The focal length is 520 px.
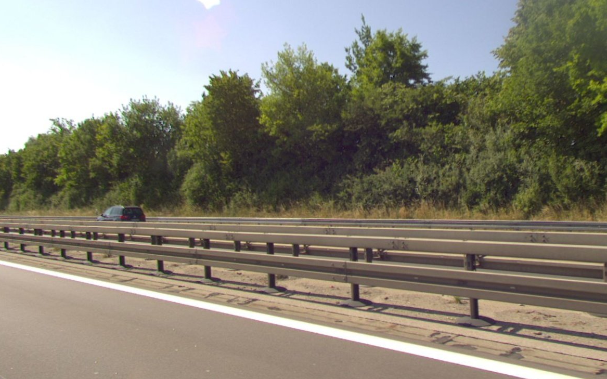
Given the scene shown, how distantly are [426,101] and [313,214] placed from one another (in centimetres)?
989

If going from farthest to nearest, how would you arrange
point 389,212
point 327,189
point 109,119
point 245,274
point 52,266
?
point 109,119 → point 327,189 → point 389,212 → point 52,266 → point 245,274

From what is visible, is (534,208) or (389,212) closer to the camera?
(534,208)

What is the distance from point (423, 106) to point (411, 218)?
744cm

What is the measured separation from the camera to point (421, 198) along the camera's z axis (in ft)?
91.5

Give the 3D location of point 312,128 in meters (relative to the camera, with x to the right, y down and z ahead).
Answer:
(0.67, -3.79, 33.55)

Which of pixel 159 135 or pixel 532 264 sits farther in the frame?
pixel 159 135

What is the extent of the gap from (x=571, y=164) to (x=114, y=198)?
47.3 meters

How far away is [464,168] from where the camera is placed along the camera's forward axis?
1060 inches

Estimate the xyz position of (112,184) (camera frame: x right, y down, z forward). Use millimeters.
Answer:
(-21485, -486, 61243)

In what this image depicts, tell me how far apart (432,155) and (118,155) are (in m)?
36.7

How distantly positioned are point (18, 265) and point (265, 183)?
2421 cm

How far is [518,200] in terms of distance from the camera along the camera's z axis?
23.4m

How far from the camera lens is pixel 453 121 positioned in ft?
103

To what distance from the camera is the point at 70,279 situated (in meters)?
11.9

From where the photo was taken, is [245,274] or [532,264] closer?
[532,264]

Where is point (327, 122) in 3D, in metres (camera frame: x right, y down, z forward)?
(1.73, -4.46, 35.64)

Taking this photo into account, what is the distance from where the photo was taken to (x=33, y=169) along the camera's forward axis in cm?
7896

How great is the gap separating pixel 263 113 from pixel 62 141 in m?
35.1

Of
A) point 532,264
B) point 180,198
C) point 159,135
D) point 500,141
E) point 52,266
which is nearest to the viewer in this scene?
point 532,264

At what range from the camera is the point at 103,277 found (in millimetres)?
12347

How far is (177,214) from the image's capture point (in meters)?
47.0

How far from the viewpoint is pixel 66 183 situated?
2693 inches
